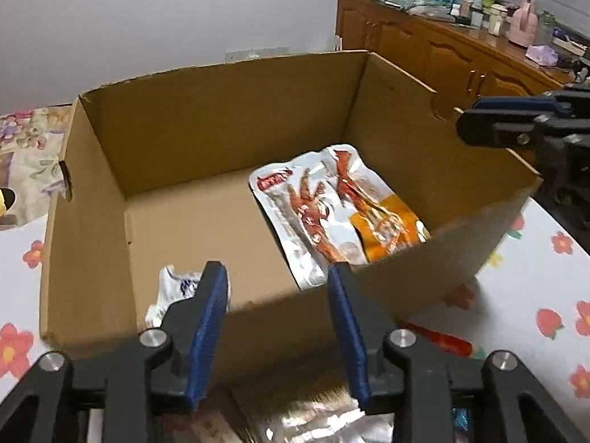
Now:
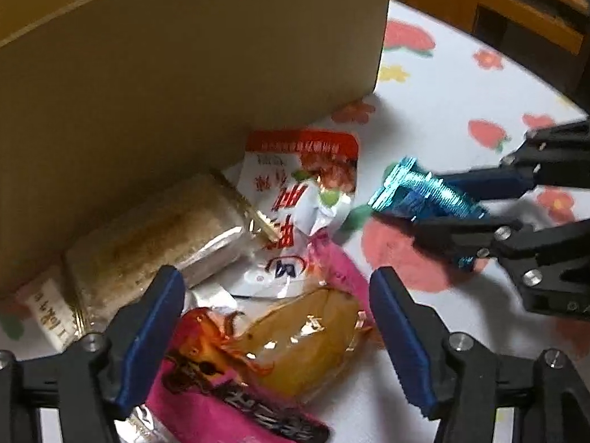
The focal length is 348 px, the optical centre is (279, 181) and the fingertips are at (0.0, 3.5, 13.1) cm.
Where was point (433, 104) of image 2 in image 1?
[514, 290]
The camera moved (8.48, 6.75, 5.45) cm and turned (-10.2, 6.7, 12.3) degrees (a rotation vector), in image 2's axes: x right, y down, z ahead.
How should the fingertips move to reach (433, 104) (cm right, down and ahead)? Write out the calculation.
Match in image 1: (514, 290)
Lens distortion: too large to triangulate
Depth ≈ 24.3 cm
Right of the camera ≈ 11.7 cm
Down from the camera ≈ -5.9 cm
From the fingertips = (right, down, depth) − fingertips = (11.7, -5.9, 24.3) − (0.0, 3.5, 13.1) = (11.7, -9.4, 11.2) cm
Between the fingers? no
